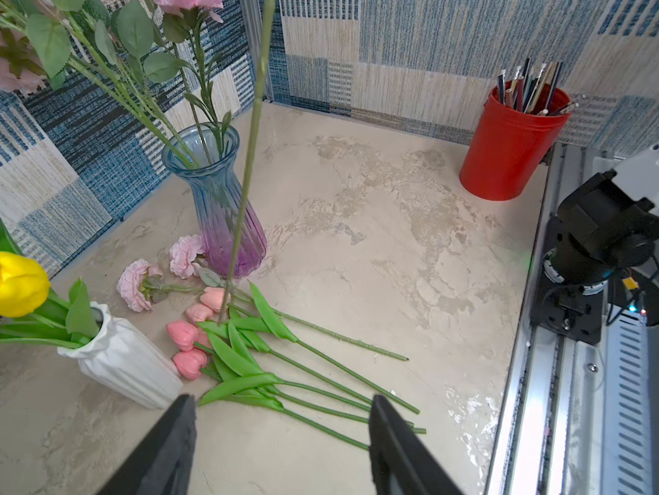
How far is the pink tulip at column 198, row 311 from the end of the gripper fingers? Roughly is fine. 15 inches
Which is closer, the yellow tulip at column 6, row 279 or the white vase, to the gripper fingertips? The yellow tulip
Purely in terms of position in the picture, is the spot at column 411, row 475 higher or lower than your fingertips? Lower
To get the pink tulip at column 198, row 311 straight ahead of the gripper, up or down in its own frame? Down
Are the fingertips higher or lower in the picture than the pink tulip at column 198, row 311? Lower
